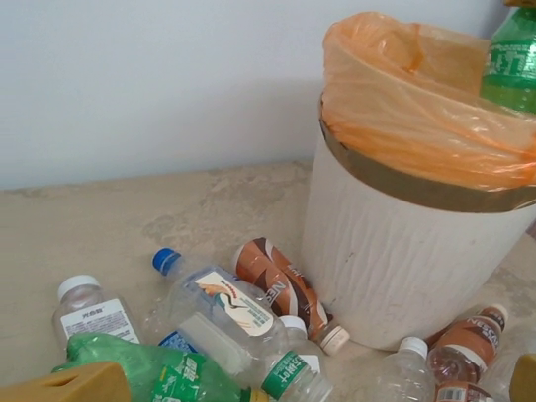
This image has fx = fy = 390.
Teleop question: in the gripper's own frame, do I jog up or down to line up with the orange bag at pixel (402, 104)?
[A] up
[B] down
A
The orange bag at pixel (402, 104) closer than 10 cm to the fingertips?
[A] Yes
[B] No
B
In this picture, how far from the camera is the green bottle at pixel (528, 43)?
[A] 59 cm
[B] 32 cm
B
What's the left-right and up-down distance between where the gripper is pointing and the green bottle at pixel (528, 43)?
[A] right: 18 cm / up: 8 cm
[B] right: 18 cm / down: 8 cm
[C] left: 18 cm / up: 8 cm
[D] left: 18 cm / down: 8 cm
A
